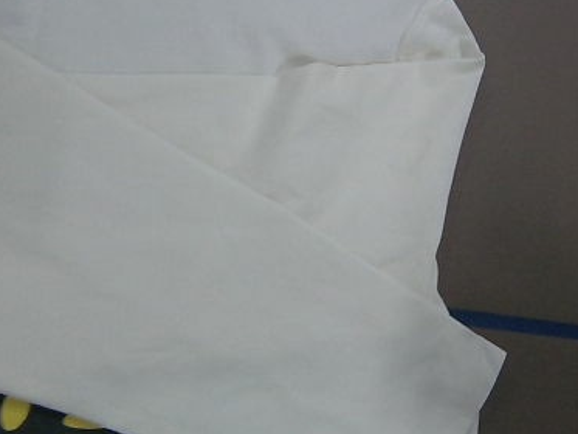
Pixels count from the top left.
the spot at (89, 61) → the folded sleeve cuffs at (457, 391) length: 0.268 m
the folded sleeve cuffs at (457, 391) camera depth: 0.413 m
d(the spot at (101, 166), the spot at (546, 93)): 0.311 m
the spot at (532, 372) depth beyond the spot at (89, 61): 0.083 m
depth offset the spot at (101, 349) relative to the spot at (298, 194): -0.059 m
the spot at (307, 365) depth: 0.374 m
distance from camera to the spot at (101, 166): 0.351 m
